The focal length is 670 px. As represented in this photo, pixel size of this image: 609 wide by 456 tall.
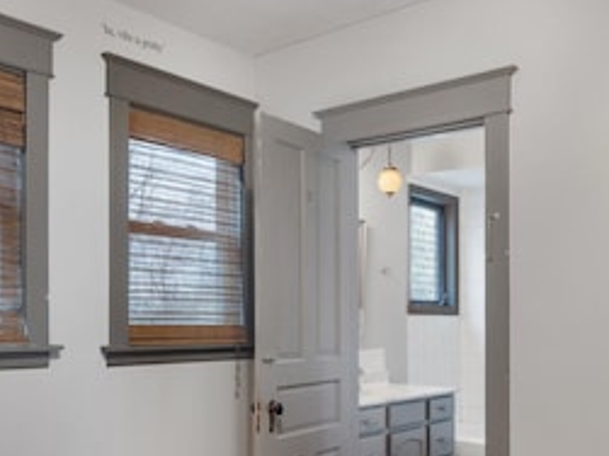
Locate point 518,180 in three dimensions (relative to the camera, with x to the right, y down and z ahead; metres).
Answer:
(0.96, -0.19, 3.11)

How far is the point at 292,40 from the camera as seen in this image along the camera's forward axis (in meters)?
4.02

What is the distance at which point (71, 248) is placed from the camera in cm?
316

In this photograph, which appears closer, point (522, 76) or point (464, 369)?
point (522, 76)

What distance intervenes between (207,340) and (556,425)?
187cm

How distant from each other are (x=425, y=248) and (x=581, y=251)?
3.05 meters

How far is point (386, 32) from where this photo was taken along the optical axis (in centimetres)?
365

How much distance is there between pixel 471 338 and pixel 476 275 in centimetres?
56

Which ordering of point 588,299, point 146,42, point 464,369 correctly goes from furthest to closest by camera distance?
point 464,369 → point 146,42 → point 588,299

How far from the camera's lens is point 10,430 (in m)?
2.84

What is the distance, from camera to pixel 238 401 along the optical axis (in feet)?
12.7

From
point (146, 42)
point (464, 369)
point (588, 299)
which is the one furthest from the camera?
point (464, 369)

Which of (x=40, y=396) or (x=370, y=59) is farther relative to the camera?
(x=370, y=59)

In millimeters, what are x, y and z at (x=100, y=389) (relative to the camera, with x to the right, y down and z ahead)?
(-997, 795, 3188)

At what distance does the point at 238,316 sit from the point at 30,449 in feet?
4.72

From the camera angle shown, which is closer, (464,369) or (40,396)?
(40,396)

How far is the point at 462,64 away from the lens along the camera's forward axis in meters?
3.35

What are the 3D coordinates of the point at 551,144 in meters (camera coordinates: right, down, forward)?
(1.07, -0.34, 3.05)

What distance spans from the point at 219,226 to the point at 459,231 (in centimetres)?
292

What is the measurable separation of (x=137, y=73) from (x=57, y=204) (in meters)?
0.84

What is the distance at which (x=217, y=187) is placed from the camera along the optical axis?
393 centimetres

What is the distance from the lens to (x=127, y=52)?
11.6 ft

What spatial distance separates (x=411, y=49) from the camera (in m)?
3.55
